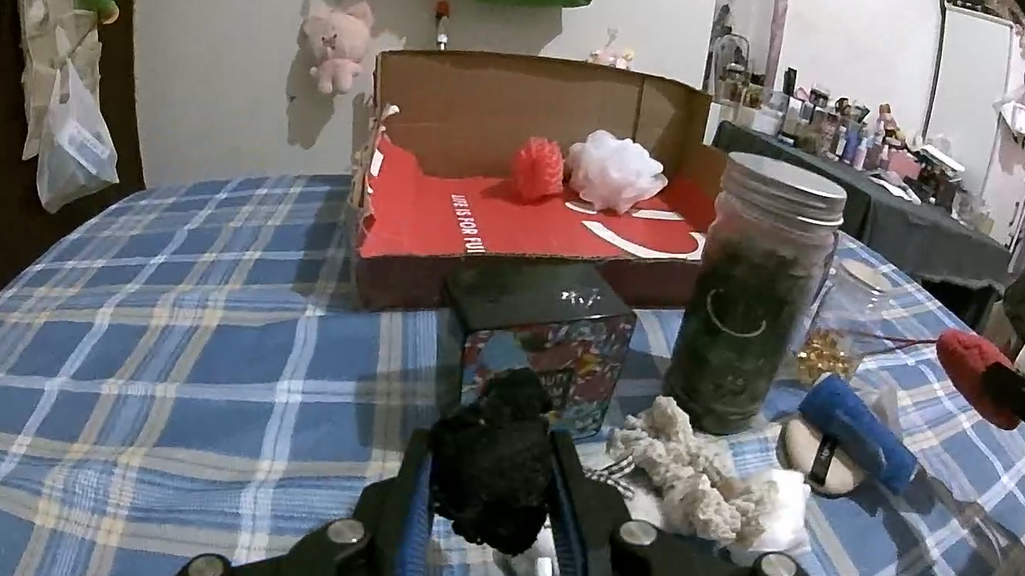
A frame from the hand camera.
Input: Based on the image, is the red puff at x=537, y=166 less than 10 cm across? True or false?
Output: true
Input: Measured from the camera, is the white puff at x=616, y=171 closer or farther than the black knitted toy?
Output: farther
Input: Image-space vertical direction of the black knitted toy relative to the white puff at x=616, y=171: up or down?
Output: down
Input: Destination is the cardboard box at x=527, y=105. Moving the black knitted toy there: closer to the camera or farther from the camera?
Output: farther
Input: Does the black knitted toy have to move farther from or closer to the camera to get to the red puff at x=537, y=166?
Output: farther
